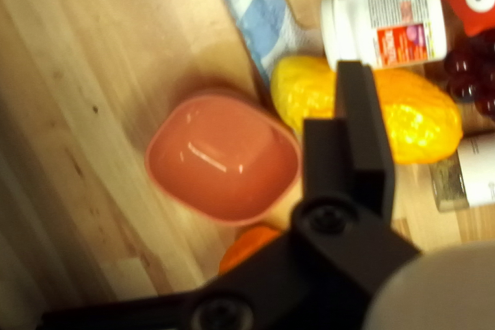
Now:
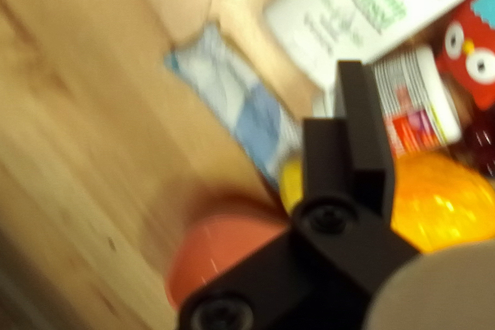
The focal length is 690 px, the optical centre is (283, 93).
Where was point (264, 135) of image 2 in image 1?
[267, 29]
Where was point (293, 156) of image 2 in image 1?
[288, 55]
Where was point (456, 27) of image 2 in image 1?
out of view
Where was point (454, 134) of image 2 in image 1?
[441, 53]
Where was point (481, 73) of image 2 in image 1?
[477, 3]
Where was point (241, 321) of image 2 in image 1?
on the gripper
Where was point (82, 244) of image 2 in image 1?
[68, 106]
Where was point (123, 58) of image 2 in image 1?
out of view
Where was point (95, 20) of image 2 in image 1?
out of view
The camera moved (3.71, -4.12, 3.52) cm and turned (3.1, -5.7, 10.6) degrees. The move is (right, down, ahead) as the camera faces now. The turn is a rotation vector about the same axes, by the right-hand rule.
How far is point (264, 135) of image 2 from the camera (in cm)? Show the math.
Same point in image 1: (267, 29)
Lens distortion: small
Without the rotation = (267, 29) rotated by (-3.1, 5.7, -10.6) degrees = (327, 64)
Shift in y = 64 − 135 = -71 px
Pixels from centre = 64 − 93 = -29 px
Depth = (focal length × move down − pixels from centre × move ahead) ÷ shift = (690 × (-4.12) − (-29) × 3.52) ÷ (-71) = (-2842.8 − (-102.08)) ÷ (-71) = -2740.72 ÷ (-71) = 38.6 cm
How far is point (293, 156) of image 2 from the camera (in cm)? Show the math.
Same point in image 1: (288, 55)
Lens distortion: small
Without the rotation = (288, 55) rotated by (-3.1, 5.7, -10.6) degrees = (353, 85)
Shift in y = 85 − 156 = -71 px
Pixels from centre = 85 − 93 = -8 px
Depth = (focal length × move down − pixels from centre × move ahead) ÷ shift = (690 × (-4.12) − (-8) × 3.52) ÷ (-71) = (-2842.8 − (-28.16)) ÷ (-71) = -2814.64 ÷ (-71) = 39.6 cm
